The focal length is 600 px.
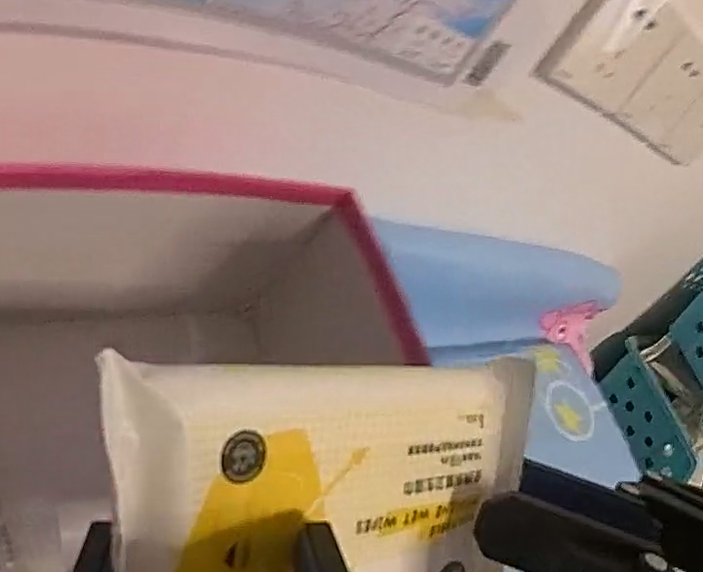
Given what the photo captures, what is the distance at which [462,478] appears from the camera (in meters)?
0.150

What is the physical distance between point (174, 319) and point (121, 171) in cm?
10.5

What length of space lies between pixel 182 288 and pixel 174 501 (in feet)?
0.541

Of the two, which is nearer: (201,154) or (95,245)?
(95,245)

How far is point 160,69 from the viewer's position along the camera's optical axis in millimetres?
206

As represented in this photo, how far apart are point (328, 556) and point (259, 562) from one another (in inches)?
0.70

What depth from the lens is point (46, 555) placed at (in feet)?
0.566

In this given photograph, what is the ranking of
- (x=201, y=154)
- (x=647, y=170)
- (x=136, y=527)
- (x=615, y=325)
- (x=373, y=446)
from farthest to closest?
1. (x=615, y=325)
2. (x=647, y=170)
3. (x=201, y=154)
4. (x=373, y=446)
5. (x=136, y=527)

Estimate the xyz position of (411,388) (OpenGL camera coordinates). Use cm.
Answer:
(1.5, -2.3, -14.0)

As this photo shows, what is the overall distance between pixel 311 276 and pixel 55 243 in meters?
0.109

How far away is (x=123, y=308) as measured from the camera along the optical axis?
0.813ft

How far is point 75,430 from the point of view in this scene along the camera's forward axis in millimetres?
213

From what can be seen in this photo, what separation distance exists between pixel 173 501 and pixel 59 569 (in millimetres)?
115

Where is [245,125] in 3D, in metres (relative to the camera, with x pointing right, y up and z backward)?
(-0.043, 0.069, -0.249)

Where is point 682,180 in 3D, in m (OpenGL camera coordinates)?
(0.307, 0.107, -0.488)

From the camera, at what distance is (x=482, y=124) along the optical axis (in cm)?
31.7

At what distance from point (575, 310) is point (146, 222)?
0.449 metres

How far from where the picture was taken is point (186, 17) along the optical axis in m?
0.192

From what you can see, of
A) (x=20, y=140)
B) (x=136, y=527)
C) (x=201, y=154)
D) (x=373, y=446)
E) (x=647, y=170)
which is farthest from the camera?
(x=647, y=170)

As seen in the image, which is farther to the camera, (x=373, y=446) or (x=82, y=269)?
(x=82, y=269)

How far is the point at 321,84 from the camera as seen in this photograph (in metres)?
0.248

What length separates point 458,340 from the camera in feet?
1.388
